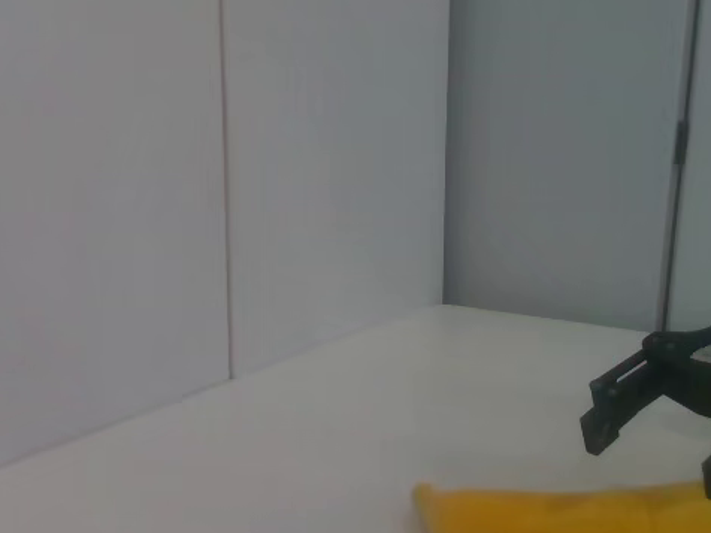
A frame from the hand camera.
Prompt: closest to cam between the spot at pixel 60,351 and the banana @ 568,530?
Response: banana @ 568,530

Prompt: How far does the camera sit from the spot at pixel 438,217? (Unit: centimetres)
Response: 99.3

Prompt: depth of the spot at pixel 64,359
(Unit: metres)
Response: 0.578

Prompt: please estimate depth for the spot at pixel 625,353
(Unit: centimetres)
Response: 81.9

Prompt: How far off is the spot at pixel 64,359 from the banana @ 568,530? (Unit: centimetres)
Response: 32.7

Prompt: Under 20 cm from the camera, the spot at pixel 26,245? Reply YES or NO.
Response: NO

